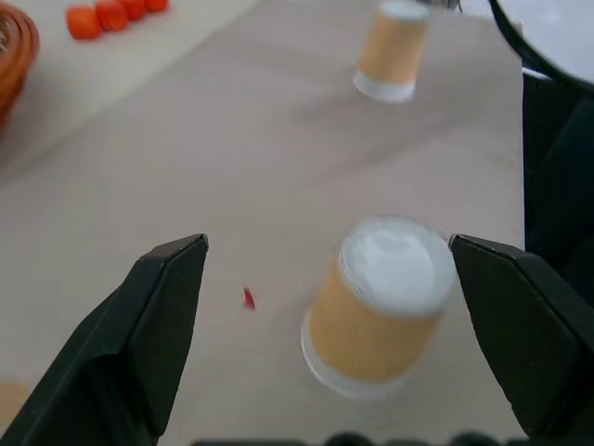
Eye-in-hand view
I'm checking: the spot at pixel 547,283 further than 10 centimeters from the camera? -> Nope
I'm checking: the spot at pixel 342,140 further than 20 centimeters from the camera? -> Yep
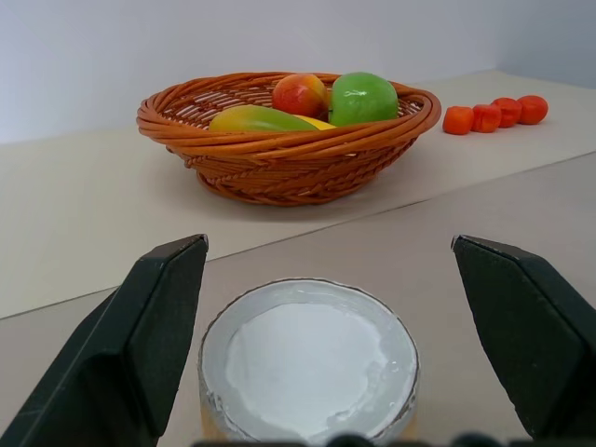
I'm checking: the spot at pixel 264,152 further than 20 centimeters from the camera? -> Yep
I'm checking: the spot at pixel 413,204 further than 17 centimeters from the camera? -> Yep
